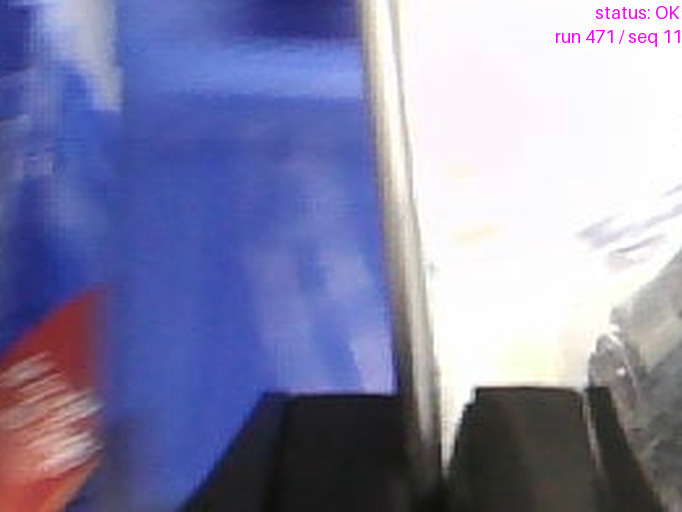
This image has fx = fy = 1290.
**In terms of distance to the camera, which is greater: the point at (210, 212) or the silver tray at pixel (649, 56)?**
point at (210, 212)

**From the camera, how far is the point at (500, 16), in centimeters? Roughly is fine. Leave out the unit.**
15

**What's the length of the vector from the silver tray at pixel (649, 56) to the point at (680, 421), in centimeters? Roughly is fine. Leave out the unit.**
5

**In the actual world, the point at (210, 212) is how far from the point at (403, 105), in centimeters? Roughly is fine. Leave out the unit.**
19

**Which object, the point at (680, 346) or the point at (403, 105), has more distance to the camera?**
point at (680, 346)

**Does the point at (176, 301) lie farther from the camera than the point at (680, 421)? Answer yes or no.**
yes

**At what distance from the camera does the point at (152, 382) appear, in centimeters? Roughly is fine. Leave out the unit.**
34

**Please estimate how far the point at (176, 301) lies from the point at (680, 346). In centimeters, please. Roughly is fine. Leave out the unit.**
19

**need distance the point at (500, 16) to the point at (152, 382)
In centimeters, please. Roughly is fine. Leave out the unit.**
21

